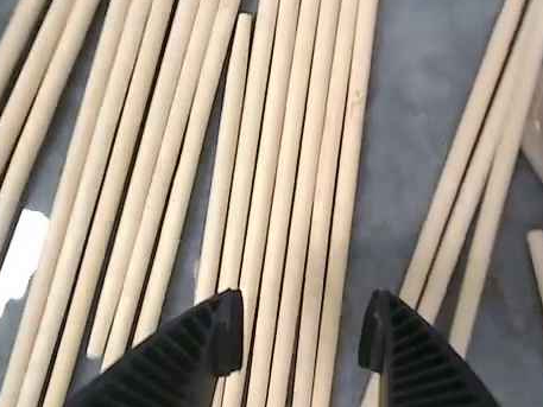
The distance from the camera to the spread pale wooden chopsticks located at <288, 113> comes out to 15.8 centimetres.
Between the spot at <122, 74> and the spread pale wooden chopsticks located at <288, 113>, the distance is 4.8 centimetres.
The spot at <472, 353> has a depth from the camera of 16.2 centimetres.
